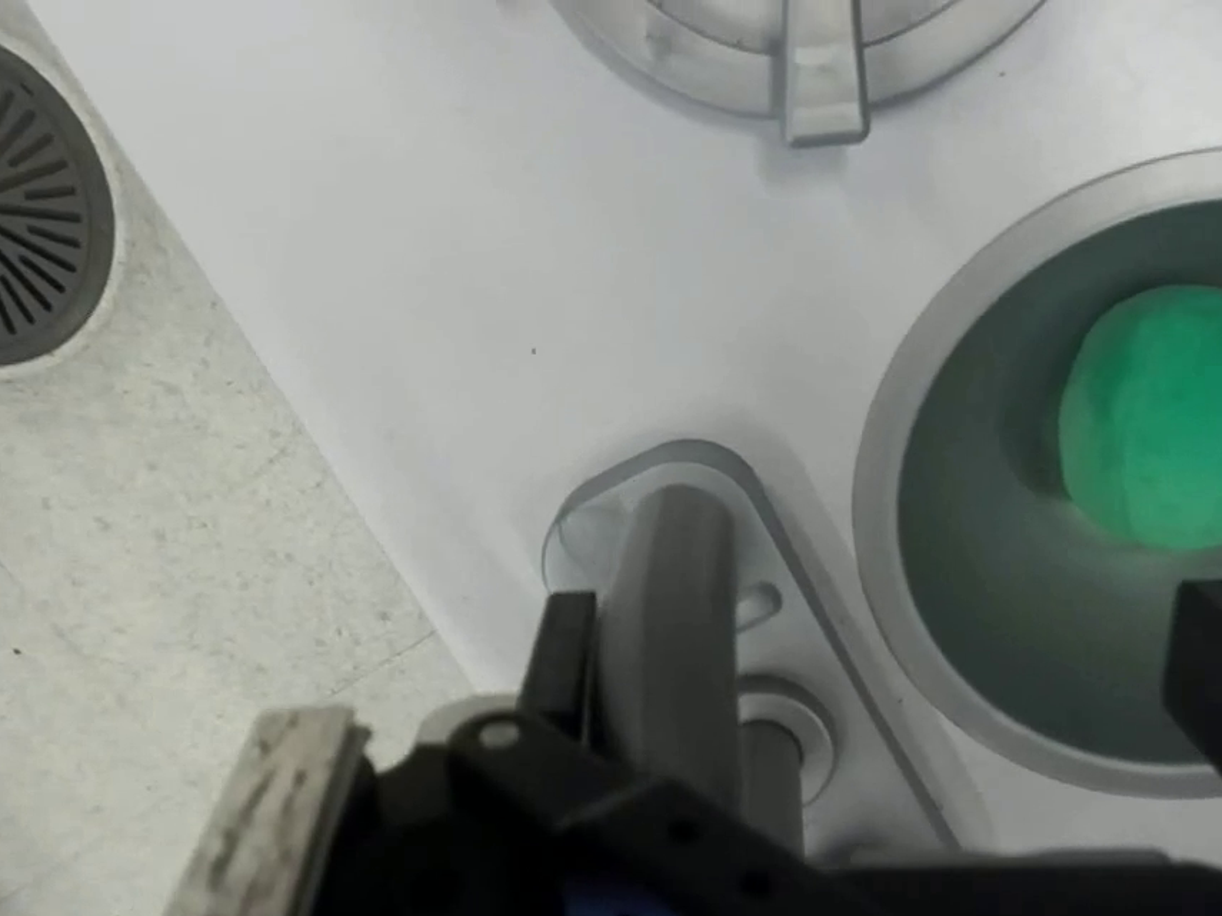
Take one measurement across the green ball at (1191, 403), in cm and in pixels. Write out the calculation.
True size ≈ 7.1 cm
Edge pixels: (1191, 286), (1191, 550)
Apparent size = 550 − 286 = 264 px
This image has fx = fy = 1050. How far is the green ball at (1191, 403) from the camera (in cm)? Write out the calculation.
Depth = focal length × true size ÷ apparent size = 1050 × 7.1 ÷ 264 = 28.2 cm
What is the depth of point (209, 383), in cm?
95.1
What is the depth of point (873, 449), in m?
0.280
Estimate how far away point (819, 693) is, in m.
0.302
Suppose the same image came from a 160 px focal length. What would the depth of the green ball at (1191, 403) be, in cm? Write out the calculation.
Depth = focal length × true size ÷ apparent size = 160 × 7.1 ÷ 264 = 4.3 cm
